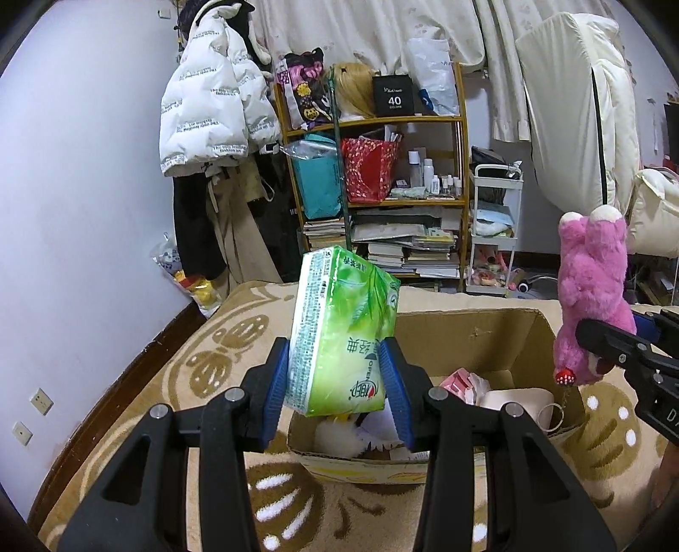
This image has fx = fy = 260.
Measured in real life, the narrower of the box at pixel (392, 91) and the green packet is the green packet.
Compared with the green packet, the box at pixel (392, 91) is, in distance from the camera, farther.
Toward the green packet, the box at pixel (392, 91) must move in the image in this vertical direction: down.
